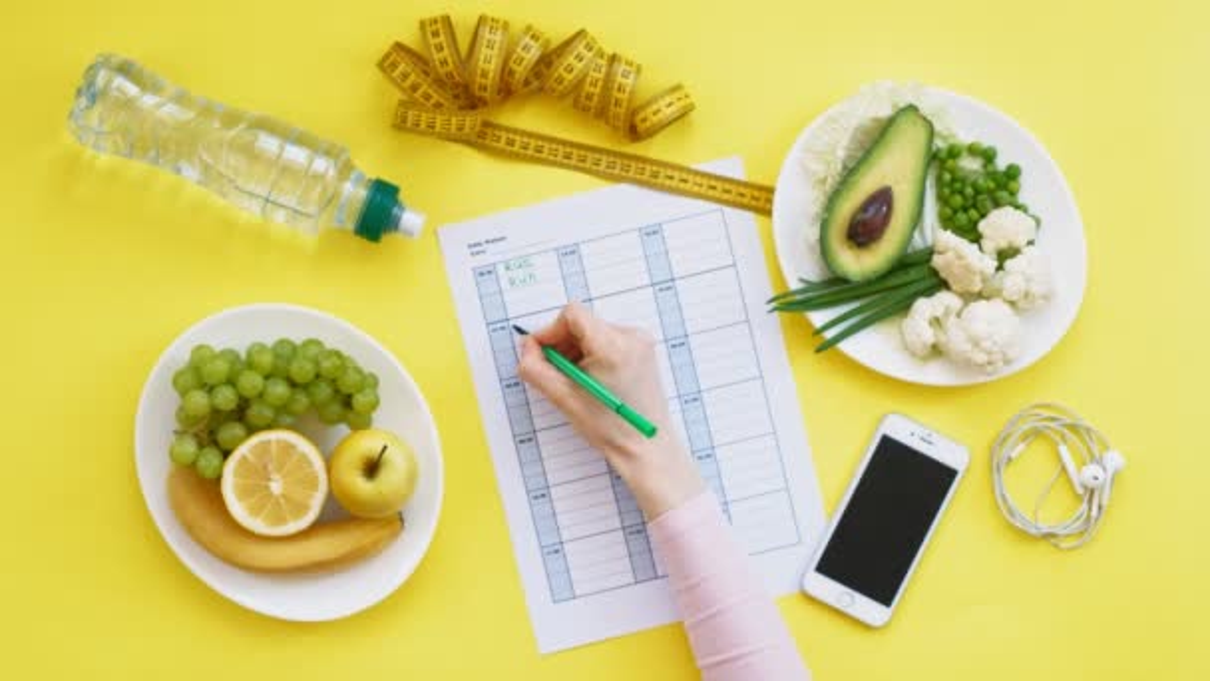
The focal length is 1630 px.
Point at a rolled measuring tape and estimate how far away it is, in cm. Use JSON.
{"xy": [550, 74], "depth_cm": 111.3}
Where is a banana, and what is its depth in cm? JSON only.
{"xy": [273, 550], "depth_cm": 106.4}
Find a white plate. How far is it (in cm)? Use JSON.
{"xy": [387, 417], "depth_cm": 109.9}
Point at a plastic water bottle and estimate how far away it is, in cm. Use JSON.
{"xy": [235, 154], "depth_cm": 110.8}
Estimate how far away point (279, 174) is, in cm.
110.5
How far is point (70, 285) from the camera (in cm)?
112.2
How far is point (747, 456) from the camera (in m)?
1.129
